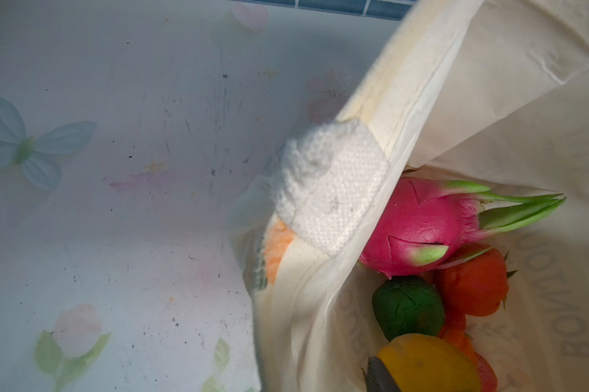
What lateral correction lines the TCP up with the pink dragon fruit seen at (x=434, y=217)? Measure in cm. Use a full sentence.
The left/right gap between the gripper fingers and the pink dragon fruit seen at (x=434, y=217) measures 7.9 cm right.
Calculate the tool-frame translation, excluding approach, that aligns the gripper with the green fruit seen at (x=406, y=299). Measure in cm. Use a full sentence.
The alignment correction needed for the green fruit seen at (x=406, y=299) in the gripper's own frame is 6.5 cm right and 4.7 cm down.
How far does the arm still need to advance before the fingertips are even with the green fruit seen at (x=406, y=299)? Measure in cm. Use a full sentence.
The approach-axis offset between the TCP and the green fruit seen at (x=406, y=299) is 8.8 cm.
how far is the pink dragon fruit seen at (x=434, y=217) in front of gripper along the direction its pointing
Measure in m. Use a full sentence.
Looking down the gripper's axis, the fingertips are behind the pink dragon fruit seen at (x=434, y=217) by 0.096 m.
